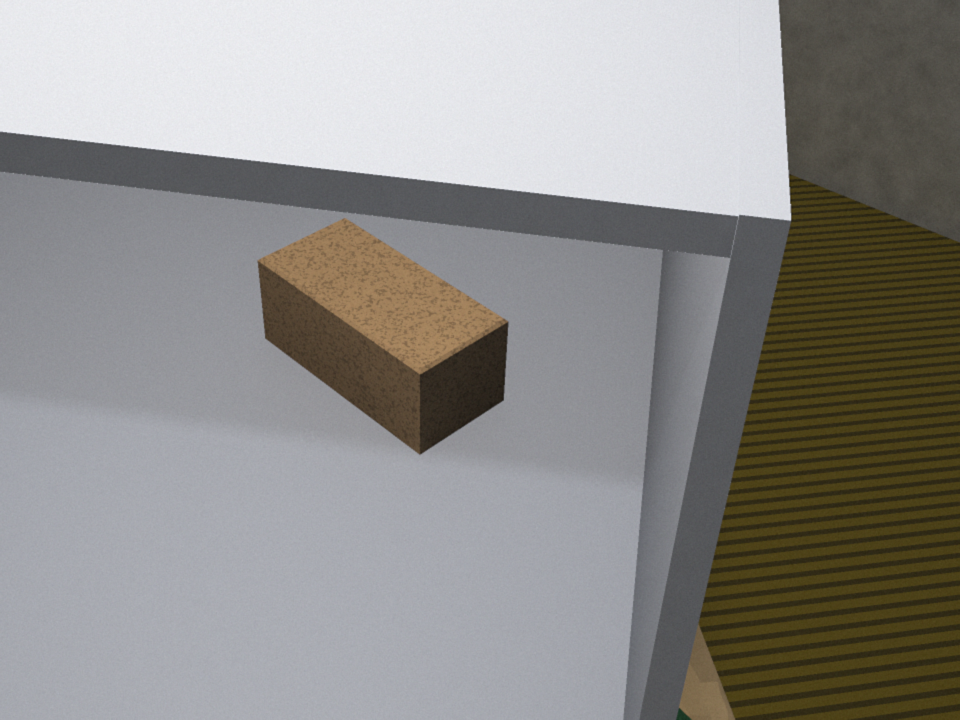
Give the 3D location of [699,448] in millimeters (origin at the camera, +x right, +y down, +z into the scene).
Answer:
(28, 11, 157)

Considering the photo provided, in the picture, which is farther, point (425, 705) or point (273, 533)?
point (273, 533)

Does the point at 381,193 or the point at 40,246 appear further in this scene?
the point at 40,246

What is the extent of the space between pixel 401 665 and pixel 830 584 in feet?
6.61

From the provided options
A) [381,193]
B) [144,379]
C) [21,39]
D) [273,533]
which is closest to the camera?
[381,193]

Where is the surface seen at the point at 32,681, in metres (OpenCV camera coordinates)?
(-0.089, 0.064, 0.247)

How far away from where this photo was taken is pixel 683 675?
186 millimetres

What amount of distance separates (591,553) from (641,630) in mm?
57

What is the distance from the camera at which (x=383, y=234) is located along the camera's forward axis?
1.222 feet

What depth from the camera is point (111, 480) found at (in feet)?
0.95

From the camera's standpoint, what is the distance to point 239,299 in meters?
0.34

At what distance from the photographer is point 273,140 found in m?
0.14

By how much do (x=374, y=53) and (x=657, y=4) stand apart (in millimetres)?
43

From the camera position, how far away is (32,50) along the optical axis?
0.16 metres

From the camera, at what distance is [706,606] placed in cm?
209.7

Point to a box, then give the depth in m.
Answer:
[384, 333], 0.293 m

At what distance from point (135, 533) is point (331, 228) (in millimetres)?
95

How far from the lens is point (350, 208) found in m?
0.14
